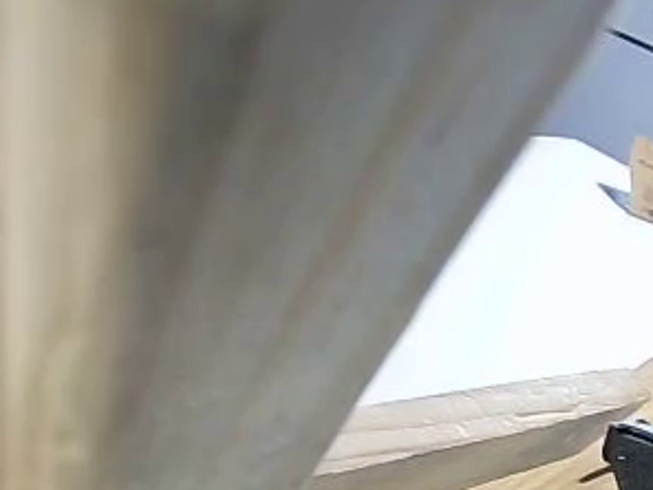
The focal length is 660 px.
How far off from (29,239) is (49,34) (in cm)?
1.9

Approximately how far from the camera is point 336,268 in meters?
0.07

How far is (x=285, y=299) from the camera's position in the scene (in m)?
0.07

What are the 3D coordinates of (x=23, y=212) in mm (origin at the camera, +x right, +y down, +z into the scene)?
(-30, -3, 67)

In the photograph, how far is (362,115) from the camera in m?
0.06

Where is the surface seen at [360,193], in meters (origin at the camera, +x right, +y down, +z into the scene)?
(0.003, -0.005, 0.066)

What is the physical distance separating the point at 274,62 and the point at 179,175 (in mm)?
12

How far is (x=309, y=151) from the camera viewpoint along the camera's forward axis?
2.50 inches

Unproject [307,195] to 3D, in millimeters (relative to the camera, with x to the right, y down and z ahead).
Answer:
(-2, -4, 64)

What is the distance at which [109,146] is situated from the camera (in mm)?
63

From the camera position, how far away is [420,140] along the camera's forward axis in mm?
67

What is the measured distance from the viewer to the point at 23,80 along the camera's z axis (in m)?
0.06

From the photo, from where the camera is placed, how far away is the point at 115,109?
6.2 cm

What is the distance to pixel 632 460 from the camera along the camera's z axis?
88 mm
